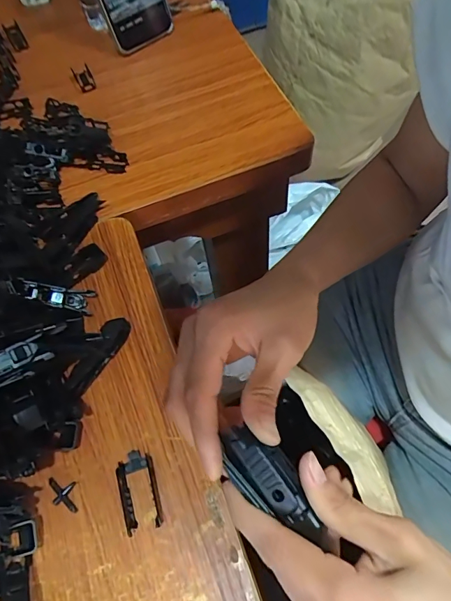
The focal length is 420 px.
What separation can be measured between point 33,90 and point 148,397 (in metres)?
0.390

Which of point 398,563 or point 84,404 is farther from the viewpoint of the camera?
point 84,404

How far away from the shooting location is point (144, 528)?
26.9 centimetres

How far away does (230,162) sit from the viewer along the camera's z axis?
408mm

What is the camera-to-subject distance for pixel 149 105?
46.1cm

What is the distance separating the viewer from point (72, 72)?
1.624 feet

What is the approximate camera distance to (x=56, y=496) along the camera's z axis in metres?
0.279

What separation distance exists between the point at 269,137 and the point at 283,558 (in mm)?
369

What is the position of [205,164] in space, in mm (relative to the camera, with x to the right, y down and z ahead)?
(-20, -134, 412)

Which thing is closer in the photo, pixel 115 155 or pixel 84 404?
pixel 84 404

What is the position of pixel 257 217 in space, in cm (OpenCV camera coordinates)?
(3.8, -10.0, 50.0)

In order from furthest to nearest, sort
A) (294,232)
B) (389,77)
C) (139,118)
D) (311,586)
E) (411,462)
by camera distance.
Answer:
1. (294,232)
2. (389,77)
3. (139,118)
4. (411,462)
5. (311,586)

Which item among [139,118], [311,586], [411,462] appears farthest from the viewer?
[139,118]

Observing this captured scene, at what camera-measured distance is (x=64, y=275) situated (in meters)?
0.348

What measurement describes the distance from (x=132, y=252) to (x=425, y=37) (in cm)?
26.5

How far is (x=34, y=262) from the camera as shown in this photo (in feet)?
1.096

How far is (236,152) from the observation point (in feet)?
1.364

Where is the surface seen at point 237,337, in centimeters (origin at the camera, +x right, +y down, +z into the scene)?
(0.6, 1.9, 22.0)

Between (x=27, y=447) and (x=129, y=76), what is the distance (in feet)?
1.376

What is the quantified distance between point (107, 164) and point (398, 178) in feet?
0.902

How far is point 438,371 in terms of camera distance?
31.8 centimetres

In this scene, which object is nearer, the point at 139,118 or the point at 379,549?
the point at 379,549

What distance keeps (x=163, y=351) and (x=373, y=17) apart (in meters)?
0.698
